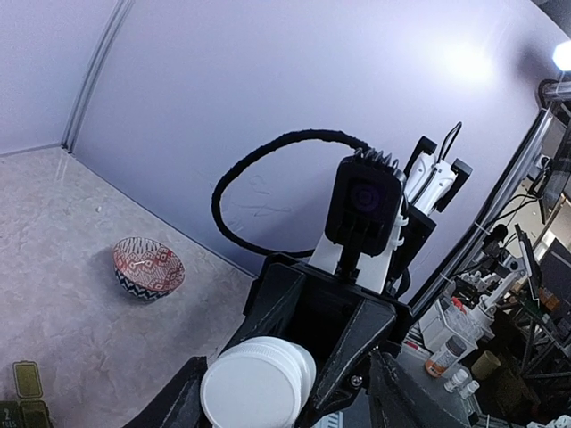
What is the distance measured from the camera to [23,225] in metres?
0.395

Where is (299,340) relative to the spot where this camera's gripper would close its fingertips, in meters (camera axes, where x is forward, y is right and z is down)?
(0.080, 0.006, 0.023)

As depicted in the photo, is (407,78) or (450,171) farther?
(407,78)

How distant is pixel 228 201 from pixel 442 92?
544mm

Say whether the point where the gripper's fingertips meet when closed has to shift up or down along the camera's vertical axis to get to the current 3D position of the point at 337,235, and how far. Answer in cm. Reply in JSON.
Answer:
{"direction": "up", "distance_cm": 3.9}

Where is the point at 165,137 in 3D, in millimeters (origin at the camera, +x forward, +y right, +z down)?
(701, -289, -184)

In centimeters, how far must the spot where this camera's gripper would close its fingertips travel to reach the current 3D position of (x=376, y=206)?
9.2

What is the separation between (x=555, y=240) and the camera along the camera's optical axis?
315.0 cm

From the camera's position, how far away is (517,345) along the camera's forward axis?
9.422 ft

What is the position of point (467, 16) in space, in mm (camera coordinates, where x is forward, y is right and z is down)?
(529, 405, -445)

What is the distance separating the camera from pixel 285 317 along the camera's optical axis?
0.159 metres

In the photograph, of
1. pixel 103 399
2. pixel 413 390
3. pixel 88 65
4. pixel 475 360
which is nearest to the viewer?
pixel 413 390

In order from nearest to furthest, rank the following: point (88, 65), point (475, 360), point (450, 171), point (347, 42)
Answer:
point (450, 171)
point (347, 42)
point (88, 65)
point (475, 360)

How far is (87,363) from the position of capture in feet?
0.968

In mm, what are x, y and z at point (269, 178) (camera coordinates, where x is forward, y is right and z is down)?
(697, -37, -80)

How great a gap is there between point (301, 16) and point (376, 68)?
0.645ft

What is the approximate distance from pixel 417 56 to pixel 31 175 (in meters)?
0.856

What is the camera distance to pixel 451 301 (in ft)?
2.797

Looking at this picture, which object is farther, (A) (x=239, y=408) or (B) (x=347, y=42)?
(B) (x=347, y=42)

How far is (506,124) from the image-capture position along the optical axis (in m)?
0.582

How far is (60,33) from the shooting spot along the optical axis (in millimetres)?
487

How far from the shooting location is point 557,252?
3.020 meters

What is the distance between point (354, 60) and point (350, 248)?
562 millimetres

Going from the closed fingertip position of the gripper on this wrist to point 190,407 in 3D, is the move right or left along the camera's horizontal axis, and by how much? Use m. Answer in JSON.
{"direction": "left", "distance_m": 0.028}

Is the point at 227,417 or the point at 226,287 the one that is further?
the point at 226,287

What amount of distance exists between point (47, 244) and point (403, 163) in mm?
697

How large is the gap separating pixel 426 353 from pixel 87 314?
2.606 ft
